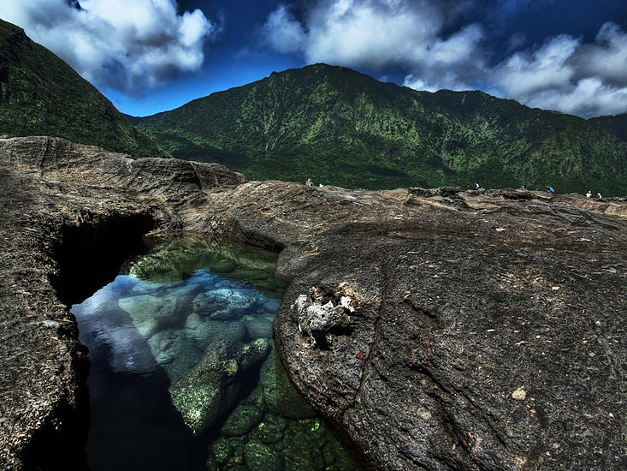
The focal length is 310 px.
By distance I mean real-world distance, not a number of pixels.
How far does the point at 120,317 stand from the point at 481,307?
11602mm

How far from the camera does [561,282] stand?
24.4 feet

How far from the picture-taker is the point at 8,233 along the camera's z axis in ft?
33.2

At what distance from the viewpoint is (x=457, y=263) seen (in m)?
8.70

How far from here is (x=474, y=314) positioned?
271 inches

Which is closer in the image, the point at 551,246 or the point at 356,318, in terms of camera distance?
the point at 356,318

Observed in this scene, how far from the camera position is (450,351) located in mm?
6396

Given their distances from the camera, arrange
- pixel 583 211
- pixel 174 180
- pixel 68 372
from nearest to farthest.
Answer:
1. pixel 68 372
2. pixel 583 211
3. pixel 174 180

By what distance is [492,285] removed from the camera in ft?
25.0

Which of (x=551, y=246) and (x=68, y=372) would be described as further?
(x=551, y=246)

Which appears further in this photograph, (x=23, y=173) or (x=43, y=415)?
(x=23, y=173)

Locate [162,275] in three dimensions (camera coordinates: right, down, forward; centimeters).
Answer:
(-745, 198, 1564)

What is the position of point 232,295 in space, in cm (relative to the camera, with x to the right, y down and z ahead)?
(-356, 266, 1376)

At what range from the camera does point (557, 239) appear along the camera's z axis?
1114cm

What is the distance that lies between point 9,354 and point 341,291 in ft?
23.3

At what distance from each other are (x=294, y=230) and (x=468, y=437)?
14.4 m

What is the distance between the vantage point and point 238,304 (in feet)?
42.6

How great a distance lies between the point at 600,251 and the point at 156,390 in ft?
44.3

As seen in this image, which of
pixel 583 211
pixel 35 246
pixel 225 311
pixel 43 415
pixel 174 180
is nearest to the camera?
pixel 43 415

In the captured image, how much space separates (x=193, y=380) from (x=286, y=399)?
2.56m

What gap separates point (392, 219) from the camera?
54.3ft

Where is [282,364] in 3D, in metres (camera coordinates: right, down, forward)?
(-0.89, 3.75, 9.06)

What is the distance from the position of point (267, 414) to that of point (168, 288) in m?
8.82
